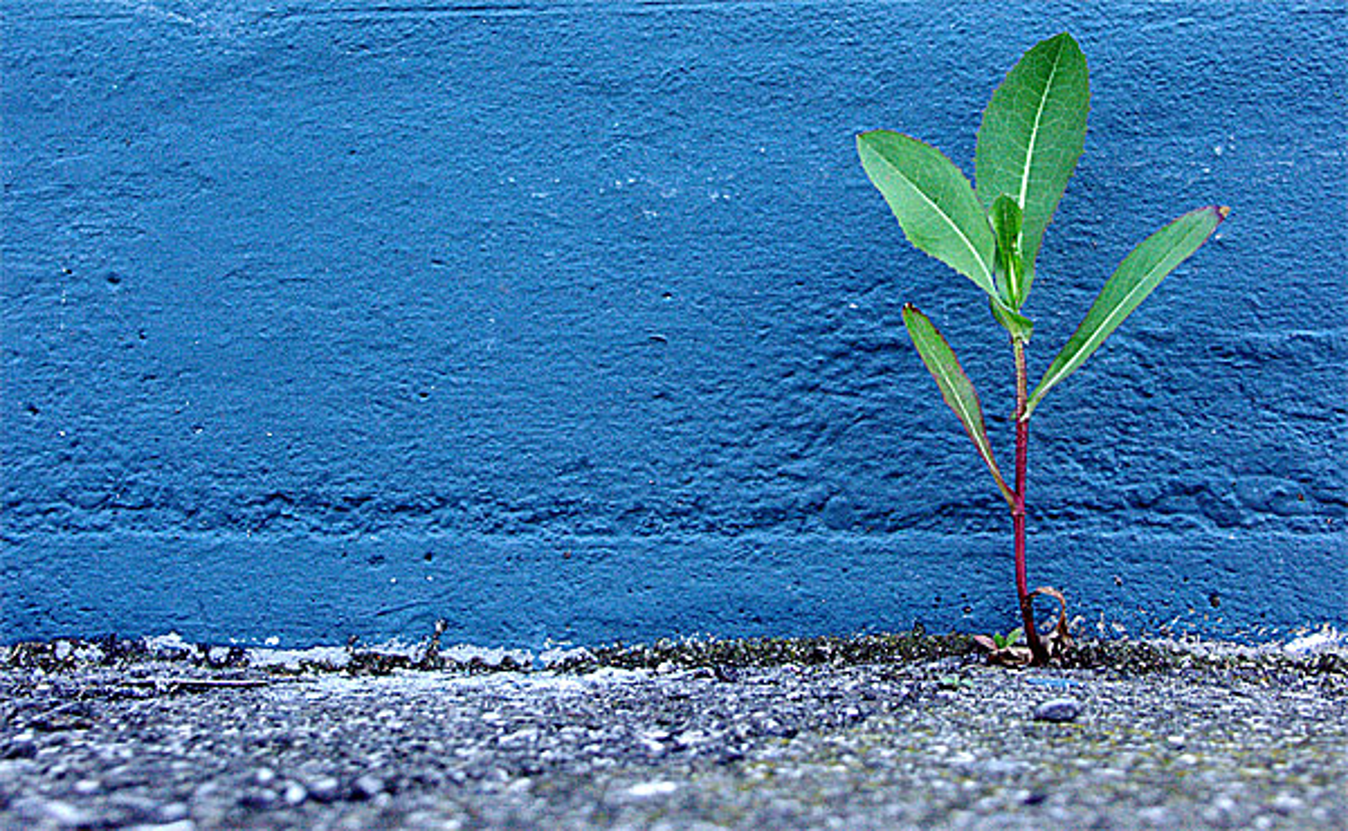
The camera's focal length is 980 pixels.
**Quick check: how far is the green leaf at pixel (1034,138) from the plant stem at pixel (1021,508) in inches? No need to be exact. Say it as you would aloud.**
three inches

**What depth would a depth sensor at the camera report for the plant stem at pixel (1021,508) in inches? No need to be exact. Say it as you would aloud.**
eight inches

**Not the pixel distance, the real one: how far is point (488,88) from point (756,654) in inches? No need to be exact. Say it as you would aloud.**
six inches

